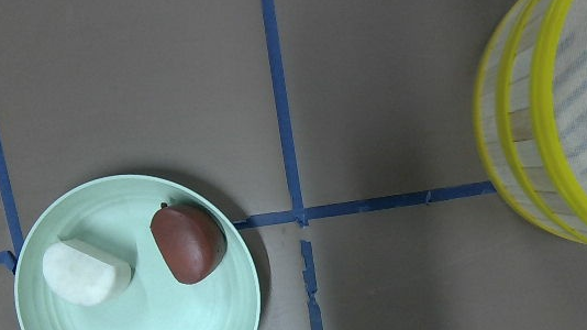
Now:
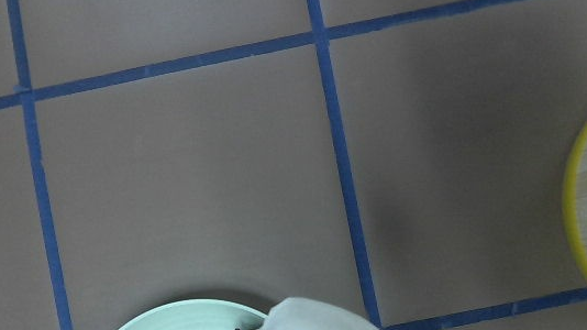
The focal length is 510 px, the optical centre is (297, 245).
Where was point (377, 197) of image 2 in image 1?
[305, 82]
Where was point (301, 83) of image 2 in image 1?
out of view
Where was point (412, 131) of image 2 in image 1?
[344, 15]
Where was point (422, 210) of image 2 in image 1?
[348, 97]
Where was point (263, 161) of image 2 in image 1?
[194, 39]
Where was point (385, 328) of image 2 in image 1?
[306, 209]
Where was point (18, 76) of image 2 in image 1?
out of view
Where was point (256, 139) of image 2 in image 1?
[188, 15]
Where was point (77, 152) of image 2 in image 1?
[10, 20]
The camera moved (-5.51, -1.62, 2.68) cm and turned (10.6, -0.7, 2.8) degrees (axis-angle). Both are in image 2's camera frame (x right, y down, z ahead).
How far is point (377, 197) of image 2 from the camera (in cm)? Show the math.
In image 1: (305, 82)
Lens distortion: small
Without the rotation = (305, 82) rotated by (-10.6, 0.7, -2.8) degrees = (305, 181)
Shift in x = 305 - 377 = -72 px
Pixels from centre = 305 - 297 = 8 px
Depth = (focal length * move right - pixels from centre * move ahead) / shift = (510 * (-5.51) - 8 * 2.68) / (-72) = (-2810.1 - 21.44) / (-72) = -2831.54 / (-72) = 39.3 cm
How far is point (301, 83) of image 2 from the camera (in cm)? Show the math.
In image 1: out of view, so can't triangulate
Depth by eye ≈ 40.2 cm
